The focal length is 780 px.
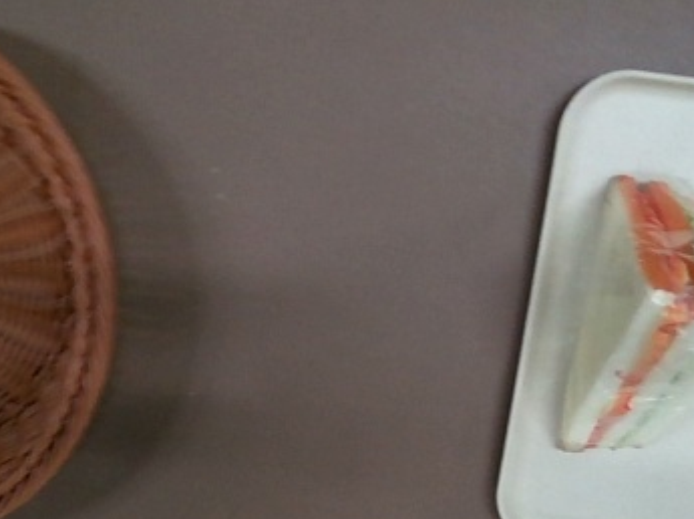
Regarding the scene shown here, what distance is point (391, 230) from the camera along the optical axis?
43.0 cm

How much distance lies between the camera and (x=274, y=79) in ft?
1.389

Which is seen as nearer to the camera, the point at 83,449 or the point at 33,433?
the point at 33,433

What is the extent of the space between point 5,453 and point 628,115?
379mm

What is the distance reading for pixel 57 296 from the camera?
0.424 metres

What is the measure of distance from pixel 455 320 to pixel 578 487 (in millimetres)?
120

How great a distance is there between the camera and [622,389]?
371 millimetres

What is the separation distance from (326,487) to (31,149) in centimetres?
24.3

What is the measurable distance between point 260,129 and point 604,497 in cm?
28.3

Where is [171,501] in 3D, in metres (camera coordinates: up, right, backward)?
(-0.145, -0.104, -0.452)

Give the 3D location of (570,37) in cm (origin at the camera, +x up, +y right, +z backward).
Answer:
(11.3, 11.5, -41.5)

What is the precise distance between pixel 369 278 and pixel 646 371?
0.153 metres

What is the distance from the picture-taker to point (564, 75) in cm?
41.7

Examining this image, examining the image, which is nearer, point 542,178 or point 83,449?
point 542,178

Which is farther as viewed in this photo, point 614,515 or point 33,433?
point 614,515

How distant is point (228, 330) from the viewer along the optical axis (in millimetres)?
439

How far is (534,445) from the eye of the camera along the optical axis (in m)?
0.436

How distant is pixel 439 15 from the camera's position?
0.417 m

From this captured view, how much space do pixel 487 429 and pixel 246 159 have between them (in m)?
0.202

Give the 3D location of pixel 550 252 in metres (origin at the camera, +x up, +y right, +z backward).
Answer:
(0.003, 0.109, -0.423)

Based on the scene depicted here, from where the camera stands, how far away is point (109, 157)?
0.431m
